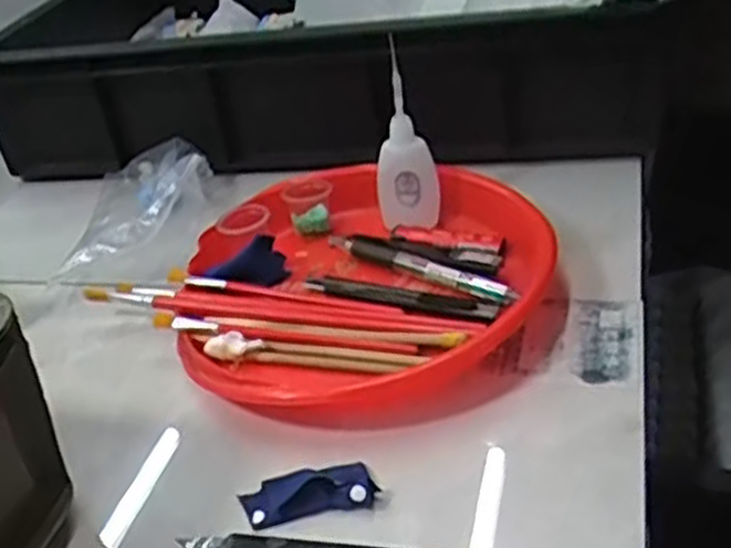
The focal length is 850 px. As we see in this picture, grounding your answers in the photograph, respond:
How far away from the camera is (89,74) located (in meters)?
0.716

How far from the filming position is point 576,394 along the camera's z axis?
0.463 m

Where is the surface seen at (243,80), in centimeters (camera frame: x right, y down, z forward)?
(-10.0, -15.9, 69.8)

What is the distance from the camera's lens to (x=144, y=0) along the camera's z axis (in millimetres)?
1068

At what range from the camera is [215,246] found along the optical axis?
59.5cm

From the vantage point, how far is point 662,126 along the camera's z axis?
2.674 ft

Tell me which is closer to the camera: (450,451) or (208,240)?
(450,451)

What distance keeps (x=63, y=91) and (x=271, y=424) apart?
0.407 meters

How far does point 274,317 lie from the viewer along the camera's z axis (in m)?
0.541

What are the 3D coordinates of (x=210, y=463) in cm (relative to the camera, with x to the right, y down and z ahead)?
(-8.3, 10.2, 45.9)

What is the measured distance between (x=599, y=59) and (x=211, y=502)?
0.496 metres

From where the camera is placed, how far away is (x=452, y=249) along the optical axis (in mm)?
579

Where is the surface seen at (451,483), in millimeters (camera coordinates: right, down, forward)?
(43, 105, 426)

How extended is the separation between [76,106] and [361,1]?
10.33 inches

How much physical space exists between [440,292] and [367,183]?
13.9cm

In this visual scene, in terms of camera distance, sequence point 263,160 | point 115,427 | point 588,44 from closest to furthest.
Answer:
point 115,427 < point 588,44 < point 263,160

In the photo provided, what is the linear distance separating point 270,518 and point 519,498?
4.76 inches

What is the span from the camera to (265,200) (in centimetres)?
62.0

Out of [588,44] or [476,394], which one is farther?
[588,44]

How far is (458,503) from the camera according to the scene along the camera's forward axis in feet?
1.363

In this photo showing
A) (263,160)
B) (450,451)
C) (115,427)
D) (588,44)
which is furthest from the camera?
(263,160)

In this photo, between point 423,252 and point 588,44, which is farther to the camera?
point 588,44

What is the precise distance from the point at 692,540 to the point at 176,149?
49.2 cm
